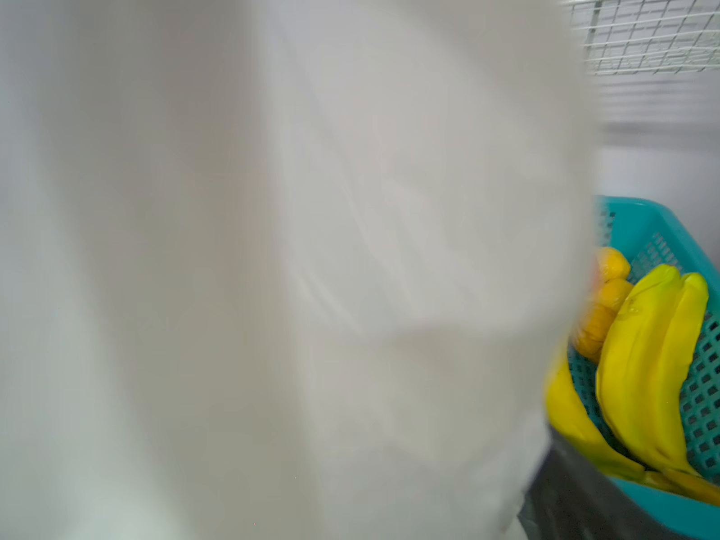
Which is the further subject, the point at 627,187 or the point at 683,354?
the point at 627,187

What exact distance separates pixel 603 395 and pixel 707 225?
0.27m

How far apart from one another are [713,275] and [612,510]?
335 millimetres

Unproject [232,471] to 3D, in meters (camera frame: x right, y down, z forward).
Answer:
(-0.034, 0.052, 0.088)

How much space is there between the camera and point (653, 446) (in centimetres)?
21.9

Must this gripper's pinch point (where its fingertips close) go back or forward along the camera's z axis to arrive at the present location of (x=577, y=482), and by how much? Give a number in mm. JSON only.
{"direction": "back", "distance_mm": 31}

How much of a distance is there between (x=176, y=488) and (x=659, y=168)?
50.2 cm

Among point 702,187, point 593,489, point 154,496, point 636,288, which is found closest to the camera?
point 593,489

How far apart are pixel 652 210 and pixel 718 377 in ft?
0.66

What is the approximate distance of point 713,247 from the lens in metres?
0.34

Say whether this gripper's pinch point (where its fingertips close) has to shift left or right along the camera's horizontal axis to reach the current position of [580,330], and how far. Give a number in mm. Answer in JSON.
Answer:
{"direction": "right", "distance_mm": 228}

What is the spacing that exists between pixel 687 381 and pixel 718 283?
8.6 cm

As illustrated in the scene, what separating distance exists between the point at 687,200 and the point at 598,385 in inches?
10.28

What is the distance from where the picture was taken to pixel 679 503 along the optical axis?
0.488ft

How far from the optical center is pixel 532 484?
8.1 cm

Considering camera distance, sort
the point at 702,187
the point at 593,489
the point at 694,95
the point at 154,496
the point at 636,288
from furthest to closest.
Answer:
the point at 702,187 > the point at 694,95 > the point at 636,288 > the point at 154,496 > the point at 593,489

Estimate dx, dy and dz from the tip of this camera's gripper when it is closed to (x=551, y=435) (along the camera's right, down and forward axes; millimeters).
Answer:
(45, -5, -15)

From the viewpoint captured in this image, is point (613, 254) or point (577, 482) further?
point (613, 254)

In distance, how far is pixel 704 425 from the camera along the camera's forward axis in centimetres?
22.1

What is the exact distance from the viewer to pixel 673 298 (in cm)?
23.9

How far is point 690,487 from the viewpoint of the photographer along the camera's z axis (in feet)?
0.59

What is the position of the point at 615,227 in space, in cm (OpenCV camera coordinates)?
(33.9, -5.2, 37.0)

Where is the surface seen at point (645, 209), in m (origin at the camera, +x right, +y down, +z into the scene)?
(0.353, -0.071, 0.342)

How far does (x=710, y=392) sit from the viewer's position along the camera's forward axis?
0.737ft

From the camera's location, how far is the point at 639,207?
0.34 meters

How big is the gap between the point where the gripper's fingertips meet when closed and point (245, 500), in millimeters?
101
